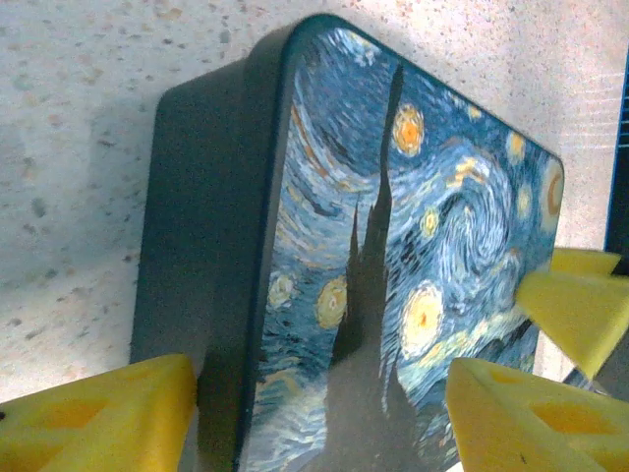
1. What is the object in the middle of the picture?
It is a dark box with a swirling night-sky painting on its lid.
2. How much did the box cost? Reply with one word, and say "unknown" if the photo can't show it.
Unknown
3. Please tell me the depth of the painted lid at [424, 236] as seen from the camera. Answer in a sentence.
I'd say 10.8 cm.
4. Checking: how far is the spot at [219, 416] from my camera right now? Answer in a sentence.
I'd say 7.8 cm.
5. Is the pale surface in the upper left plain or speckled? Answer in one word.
Speckled
